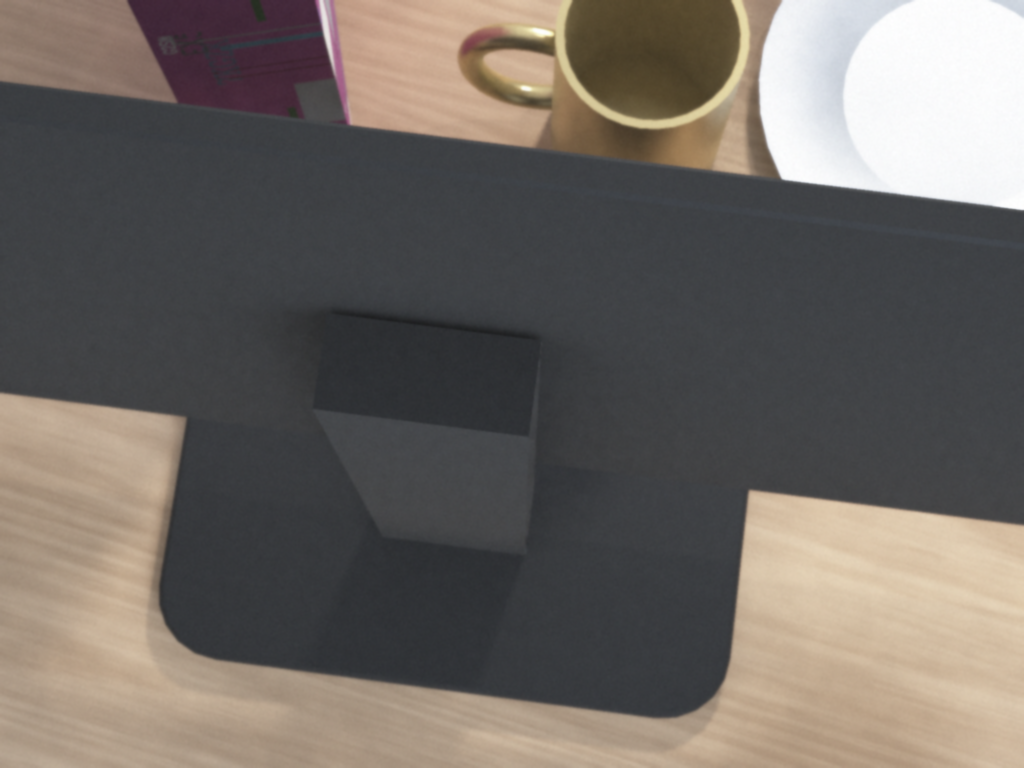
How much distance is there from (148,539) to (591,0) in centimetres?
26.7

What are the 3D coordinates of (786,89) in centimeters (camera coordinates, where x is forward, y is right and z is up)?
(80.5, 11.0, 11.8)

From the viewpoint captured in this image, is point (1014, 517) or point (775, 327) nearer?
point (775, 327)

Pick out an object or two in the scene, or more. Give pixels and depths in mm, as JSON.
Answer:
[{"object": "mug", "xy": [626, 75], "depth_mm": 815}]

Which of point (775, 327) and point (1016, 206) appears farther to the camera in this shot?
point (1016, 206)

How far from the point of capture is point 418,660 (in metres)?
0.764

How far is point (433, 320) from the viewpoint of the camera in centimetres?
51.2

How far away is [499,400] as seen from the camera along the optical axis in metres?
0.509

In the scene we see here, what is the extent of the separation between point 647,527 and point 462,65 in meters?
0.189

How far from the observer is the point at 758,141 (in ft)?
2.671

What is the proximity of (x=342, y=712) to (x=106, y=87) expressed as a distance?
27.0 cm

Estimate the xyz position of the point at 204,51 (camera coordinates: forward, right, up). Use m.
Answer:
(0.675, -0.103, 0.111)

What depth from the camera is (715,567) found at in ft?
2.529

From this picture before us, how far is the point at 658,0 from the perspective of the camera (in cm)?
76.0

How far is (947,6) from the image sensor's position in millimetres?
821

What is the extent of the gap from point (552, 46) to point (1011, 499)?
0.228 m

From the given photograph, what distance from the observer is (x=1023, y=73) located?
815 mm
